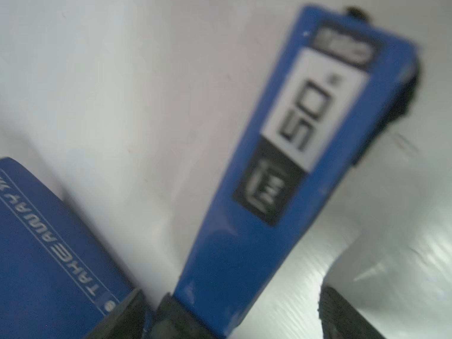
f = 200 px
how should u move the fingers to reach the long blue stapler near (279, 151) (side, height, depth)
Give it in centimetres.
right 1.2 centimetres / up 6.9 centimetres / back 0.6 centimetres
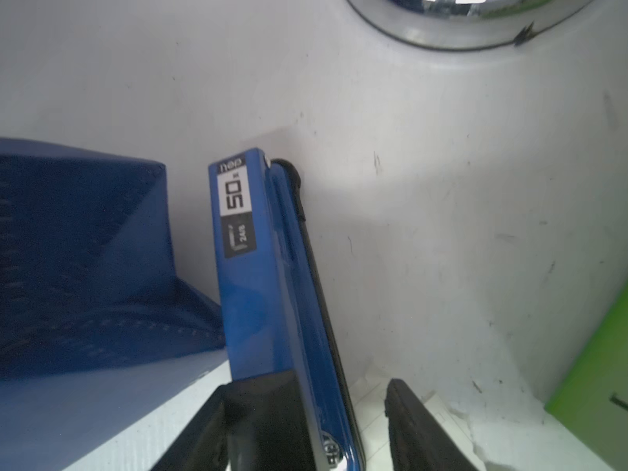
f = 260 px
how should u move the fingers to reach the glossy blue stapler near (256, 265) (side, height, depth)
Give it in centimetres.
left 1.7 centimetres / up 3.9 centimetres / forward 2.0 centimetres
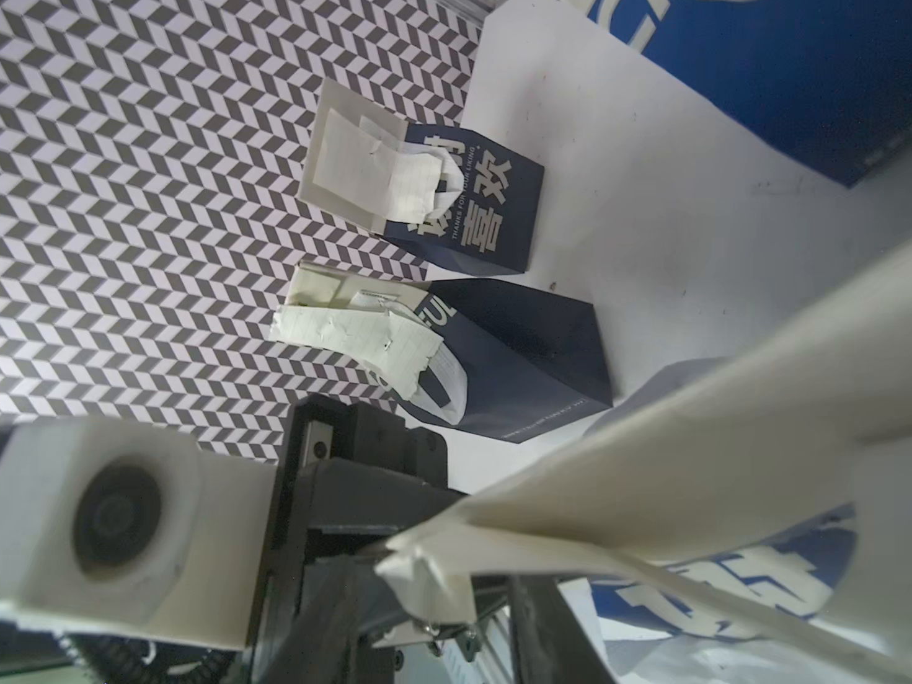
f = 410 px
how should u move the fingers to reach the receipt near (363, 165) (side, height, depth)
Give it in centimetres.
left 4.6 centimetres / up 3.7 centimetres / forward 36.6 centimetres
